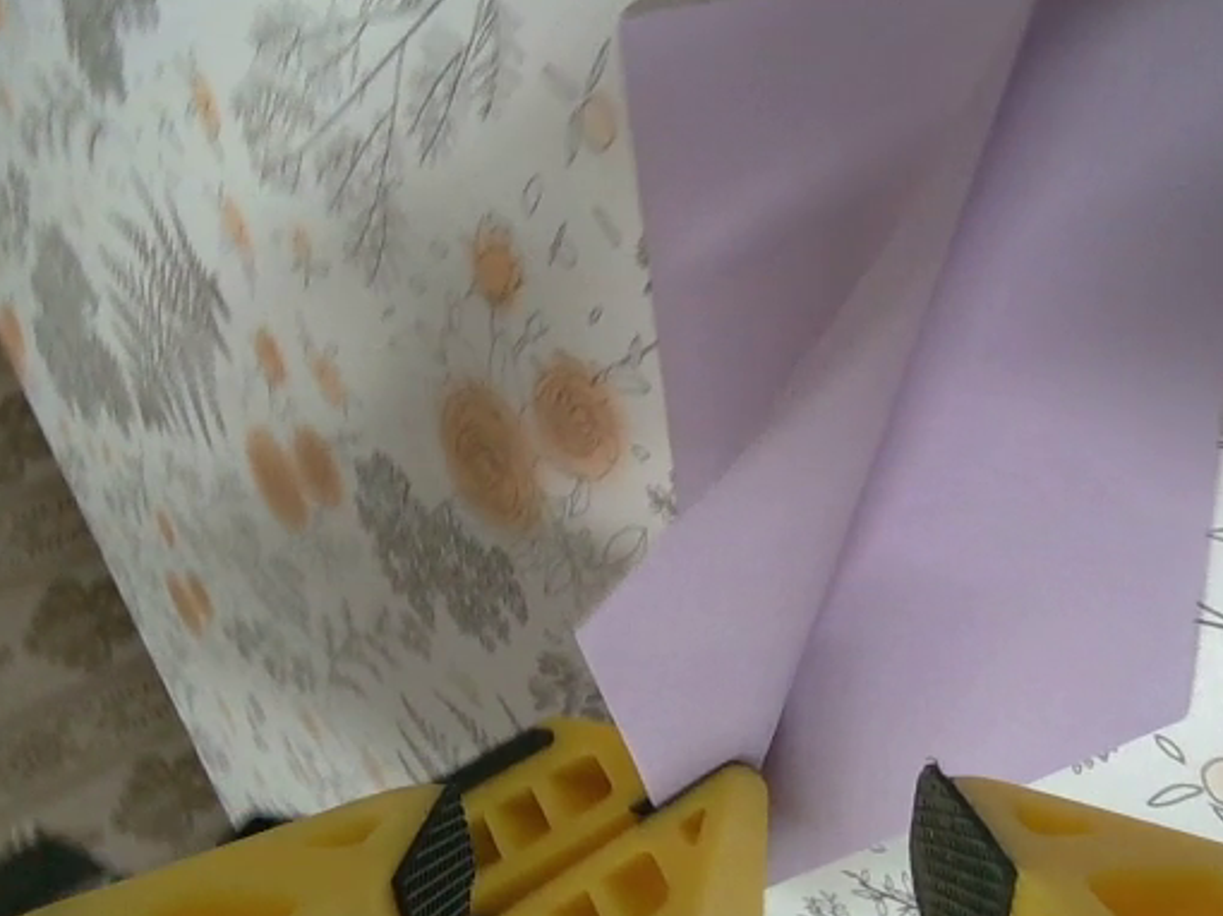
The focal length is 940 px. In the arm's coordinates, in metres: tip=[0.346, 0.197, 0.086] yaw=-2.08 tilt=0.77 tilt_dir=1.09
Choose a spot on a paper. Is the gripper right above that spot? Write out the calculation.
Paper: at (934, 552)
Where the gripper would land: (1024, 545)
Error right in the image ≈ -0.014 m
Error up in the image ≈ -0.007 m
Image right, in the arm's axes = (cos(yaw), sin(yaw)) = (cos(-2.08), sin(-2.08)) = (-0.487, -0.873)
Image up, in the arm's axes = (-sin(yaw), cos(yaw)) = (0.873, -0.487)
Move = error right · image right + error up · image up = -0.014 · (-0.487, -0.873) + (-0.007) · (0.873, -0.487) = (0.001, 0.016) m
New position = tip + move = (0.346, 0.197) + (0.001, 0.016) = (0.347, 0.213) m
Length of the move = √(0.001² + 0.016²) = 0.016 m
Lined up (within 0.02 m)? 0.016 < 0.02, so yes
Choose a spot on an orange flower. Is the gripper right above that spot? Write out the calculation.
Orange flower: at (488, 449)
Where the gripper would land: (1024, 545)
Error right in the image ≈ -0.138 m
Error up in the image ≈ -0.026 m (measured in the arm's xy plane; from this camera angle, the point appears above the landing spot)
Image right, in the arm's axes = (cos(yaw), sin(yaw)) = (cos(-2.08), sin(-2.08)) = (-0.487, -0.873)
Image up, in the arm's axes = (-sin(yaw), cos(yaw)) = (0.873, -0.487)
Move = error right · image right + error up · image up = -0.138 · (-0.487, -0.873) + (-0.026) · (0.873, -0.487) = (0.045, 0.133) m
New position = tip + move = (0.346, 0.197) + (0.045, 0.133) = (0.391, 0.330) m
Length of the move = √(0.045² + 0.133²) = 0.140 m
Lined up (within 0.02 m)? 0.140 ≥ 0.02, so no
